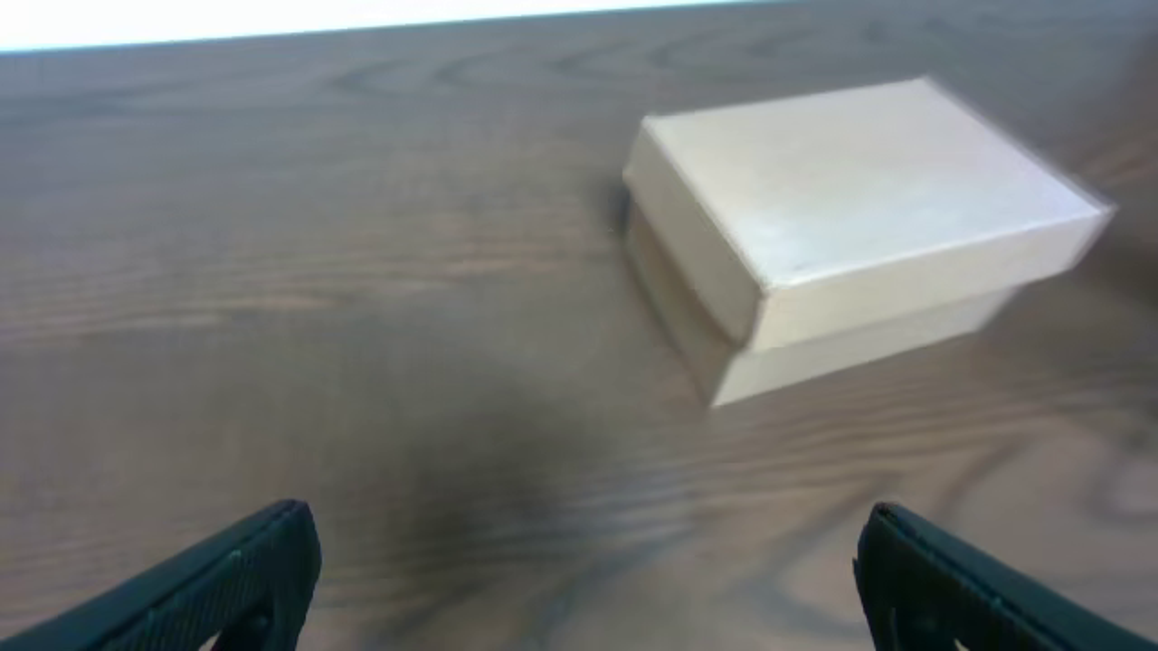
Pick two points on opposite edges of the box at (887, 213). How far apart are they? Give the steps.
Actual span: about 21.6 cm
Edges: (664, 245), (1077, 186)
Span in the image = sqrt((1077 - 664)^2 + (245 - 186)^2) = 417 px
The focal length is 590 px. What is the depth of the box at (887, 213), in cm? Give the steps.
Depth = focal length * actual span / span in the image = 590 * 21.6 / 417 = 30.6 cm
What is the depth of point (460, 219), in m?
0.411
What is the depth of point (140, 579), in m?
0.068
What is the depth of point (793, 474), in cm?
30.9
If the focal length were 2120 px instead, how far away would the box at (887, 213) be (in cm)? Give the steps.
Depth = focal length * actual span / span in the image = 2120 * 21.6 / 417 = 109.8 cm
